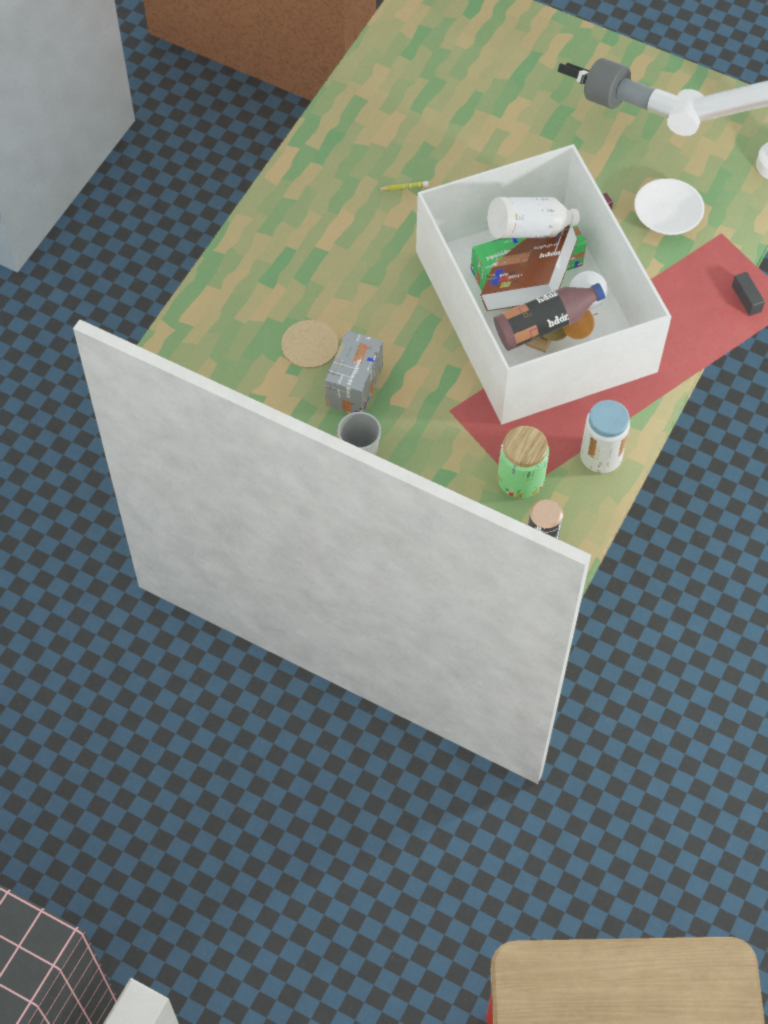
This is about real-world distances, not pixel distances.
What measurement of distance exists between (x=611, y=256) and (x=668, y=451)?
2.813 feet

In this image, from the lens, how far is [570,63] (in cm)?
345.7

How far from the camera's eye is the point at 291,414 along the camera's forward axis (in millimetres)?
3199

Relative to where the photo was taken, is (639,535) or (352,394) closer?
(352,394)

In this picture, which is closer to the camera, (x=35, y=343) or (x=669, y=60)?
(x=669, y=60)

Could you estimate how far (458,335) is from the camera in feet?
10.740

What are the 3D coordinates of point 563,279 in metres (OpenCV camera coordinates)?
(0.327, -0.423, 3.335)

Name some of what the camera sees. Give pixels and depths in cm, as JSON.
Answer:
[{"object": "cup", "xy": [360, 431], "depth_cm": 312.9}, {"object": "jar", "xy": [523, 462], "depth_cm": 301.8}]

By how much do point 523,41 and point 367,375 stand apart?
0.896 m

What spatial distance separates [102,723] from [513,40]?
5.227 feet

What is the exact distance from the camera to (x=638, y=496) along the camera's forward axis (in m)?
3.971

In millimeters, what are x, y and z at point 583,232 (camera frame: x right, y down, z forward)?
(366, -513, 3362)

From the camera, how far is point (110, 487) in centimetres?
397.7

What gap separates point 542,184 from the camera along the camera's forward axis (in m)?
3.333

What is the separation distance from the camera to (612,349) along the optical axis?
311.3 cm

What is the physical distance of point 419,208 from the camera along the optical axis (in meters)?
3.244

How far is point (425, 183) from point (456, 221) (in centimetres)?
14.6

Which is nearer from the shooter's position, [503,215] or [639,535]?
[503,215]
